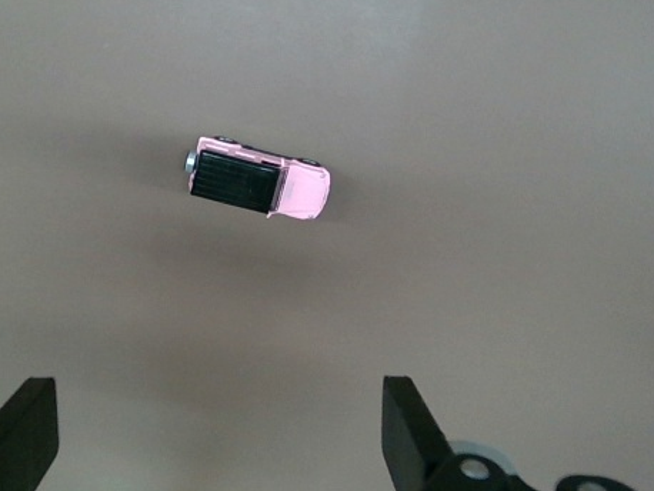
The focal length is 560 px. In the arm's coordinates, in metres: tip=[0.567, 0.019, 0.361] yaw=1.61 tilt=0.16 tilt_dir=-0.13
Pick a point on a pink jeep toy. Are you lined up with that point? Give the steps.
Pink jeep toy: at (233, 173)
Spot straight below the gripper: (253, 158)
Error right in the image ≈ -0.016 m
Error up in the image ≈ -0.011 m
Image right, in the arm's axes = (cos(yaw), sin(yaw)) = (cos(1.61), sin(1.61)) = (-0.039, 0.999)
Image up, in the arm's axes = (-sin(yaw), cos(yaw)) = (-0.999, -0.039)
Move = error right × image right + error up × image up = -0.016 × (-0.039, 0.999) + (-0.011) × (-0.999, -0.039) = (0.012, -0.016) m
Goal = tip + move = (0.567, 0.019) + (0.012, -0.016) = (0.579, 0.003) m
Distance to move = √(0.012² + (-0.016)²) = 0.02000 m
Lined up (within 0.02 m)? 0.02000 ≥ 0.02, so no
